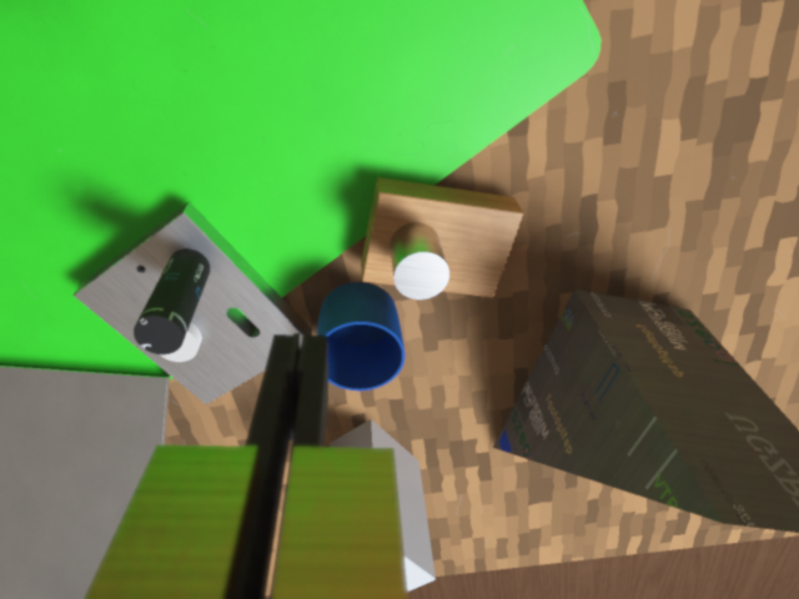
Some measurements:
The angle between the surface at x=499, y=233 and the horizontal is 0°.
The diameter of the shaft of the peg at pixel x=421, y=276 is 24 mm.
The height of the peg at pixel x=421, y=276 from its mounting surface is 29 mm.
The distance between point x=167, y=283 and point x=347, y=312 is 87 mm.
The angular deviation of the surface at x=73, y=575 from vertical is 58°.
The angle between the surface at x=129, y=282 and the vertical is 90°.
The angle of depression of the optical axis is 55°.
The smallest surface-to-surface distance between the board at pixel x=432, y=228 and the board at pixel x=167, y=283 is 48 mm.
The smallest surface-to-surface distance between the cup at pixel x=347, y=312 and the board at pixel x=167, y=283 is 6 mm.
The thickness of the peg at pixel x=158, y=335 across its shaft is 21 mm.
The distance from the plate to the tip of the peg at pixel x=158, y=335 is 57 mm.
